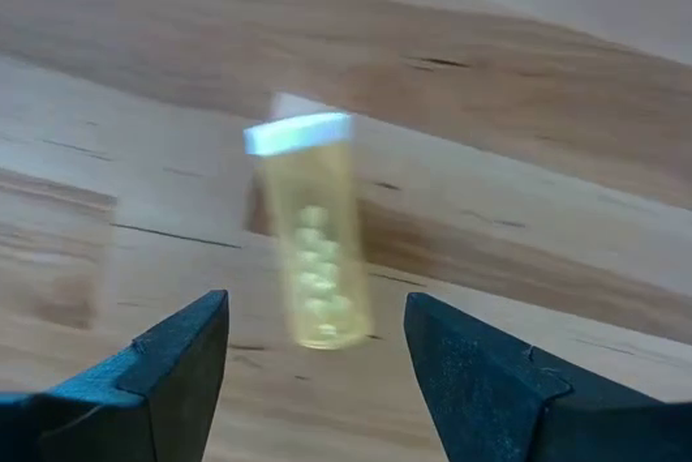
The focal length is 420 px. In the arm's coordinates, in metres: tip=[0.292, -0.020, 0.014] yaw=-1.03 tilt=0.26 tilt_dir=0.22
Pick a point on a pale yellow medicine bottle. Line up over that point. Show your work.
Pale yellow medicine bottle: at (314, 235)
Going straight down, the gripper lands at: (313, 291)
Offset right in the image ≈ 0.000 m
Offset up in the image ≈ 0.017 m
Image right, in the arm's axes = (cos(yaw), sin(yaw)) = (cos(-1.03), sin(-1.03)) = (0.515, -0.857)
Image up, in the arm's axes = (-sin(yaw), cos(yaw)) = (0.857, 0.515)
Move = offset right × image right + offset up × image up = 0.000 × (0.515, -0.857) + 0.017 × (0.857, 0.515) = (0.015, 0.009) m
Goal = tip + move = (0.292, -0.020) + (0.015, 0.009) = (0.307, -0.011) m
Distance to move = √(0.015² + 0.009²) = 0.017 m
Lined up to begin with (within 0.02 m)? 0.017 < 0.02, so yes
